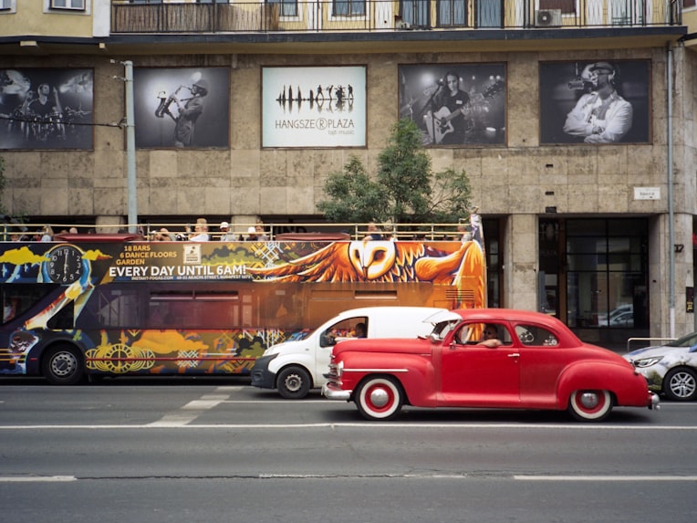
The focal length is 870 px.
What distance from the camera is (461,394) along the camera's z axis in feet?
39.6

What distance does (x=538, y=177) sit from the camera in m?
26.9

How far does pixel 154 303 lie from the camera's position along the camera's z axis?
61.6 feet

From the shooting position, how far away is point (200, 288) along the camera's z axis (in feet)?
61.8

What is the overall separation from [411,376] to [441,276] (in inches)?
266

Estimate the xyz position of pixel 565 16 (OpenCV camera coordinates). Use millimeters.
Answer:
(6708, -7572, 27053)

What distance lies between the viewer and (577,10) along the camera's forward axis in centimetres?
2701

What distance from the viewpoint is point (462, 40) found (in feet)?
86.7

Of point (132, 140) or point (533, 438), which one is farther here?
point (132, 140)

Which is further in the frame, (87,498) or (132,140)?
(132,140)

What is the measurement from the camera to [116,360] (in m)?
18.7

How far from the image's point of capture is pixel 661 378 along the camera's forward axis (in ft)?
50.8

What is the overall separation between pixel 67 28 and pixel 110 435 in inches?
752

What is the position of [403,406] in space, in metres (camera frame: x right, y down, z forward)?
(0.86, 2.26, 13.60)

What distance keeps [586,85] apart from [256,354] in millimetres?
14575

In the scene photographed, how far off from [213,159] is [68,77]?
17.4ft

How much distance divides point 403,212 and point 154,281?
7338mm

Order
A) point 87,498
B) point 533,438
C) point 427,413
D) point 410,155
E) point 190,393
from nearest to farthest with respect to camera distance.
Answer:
point 87,498 → point 533,438 → point 427,413 → point 190,393 → point 410,155

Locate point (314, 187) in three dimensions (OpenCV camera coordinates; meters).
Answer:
(-1.06, -2.29, 27.00)

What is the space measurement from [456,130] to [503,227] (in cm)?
364

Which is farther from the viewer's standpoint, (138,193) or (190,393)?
(138,193)

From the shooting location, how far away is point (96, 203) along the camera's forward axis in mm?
27188

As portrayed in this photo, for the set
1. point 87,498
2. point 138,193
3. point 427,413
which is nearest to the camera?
point 87,498
